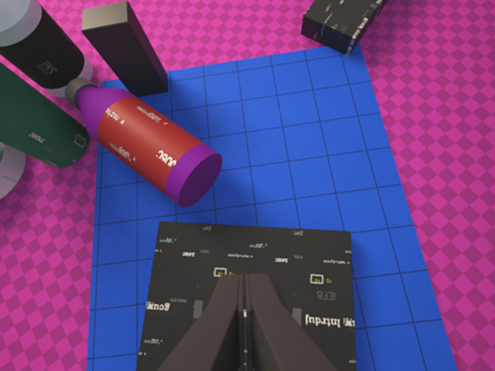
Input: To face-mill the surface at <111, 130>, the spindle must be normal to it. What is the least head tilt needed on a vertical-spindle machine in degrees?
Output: ~28 degrees.
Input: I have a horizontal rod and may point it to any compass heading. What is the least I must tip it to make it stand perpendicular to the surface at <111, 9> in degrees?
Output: ~90 degrees.
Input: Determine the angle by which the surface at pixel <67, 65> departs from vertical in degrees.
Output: ~0 degrees.
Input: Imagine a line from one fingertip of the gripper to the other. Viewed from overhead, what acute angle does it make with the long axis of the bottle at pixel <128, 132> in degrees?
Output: ~38 degrees.
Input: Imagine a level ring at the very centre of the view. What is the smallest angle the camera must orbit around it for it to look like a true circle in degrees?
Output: ~18 degrees.
